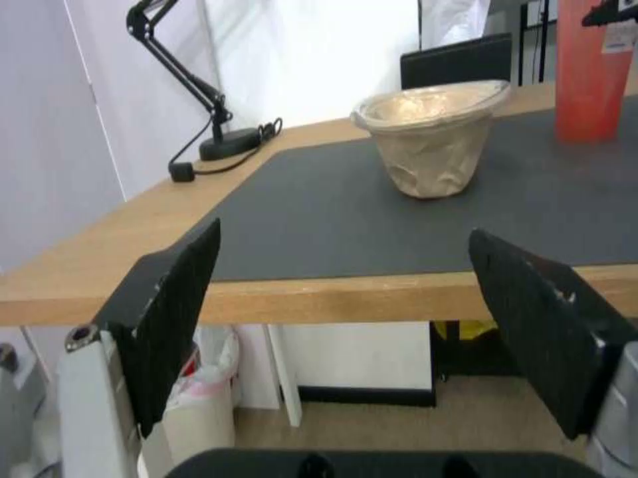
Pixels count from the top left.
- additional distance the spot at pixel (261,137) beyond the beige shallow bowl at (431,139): 49 centimetres
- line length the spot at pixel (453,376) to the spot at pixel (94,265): 117 centimetres
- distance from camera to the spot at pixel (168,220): 44 centimetres
